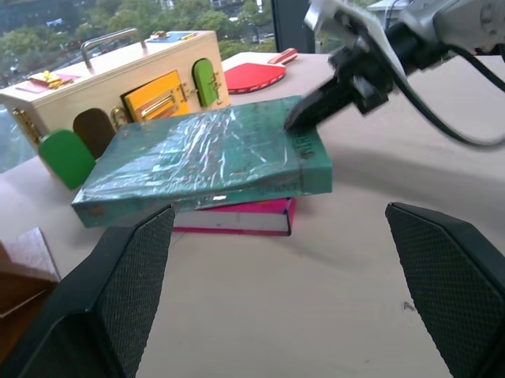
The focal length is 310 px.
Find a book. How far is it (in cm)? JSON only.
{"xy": [232, 155], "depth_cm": 29.4}
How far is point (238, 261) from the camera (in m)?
0.264
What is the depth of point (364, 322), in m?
0.204
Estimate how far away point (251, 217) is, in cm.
27.1
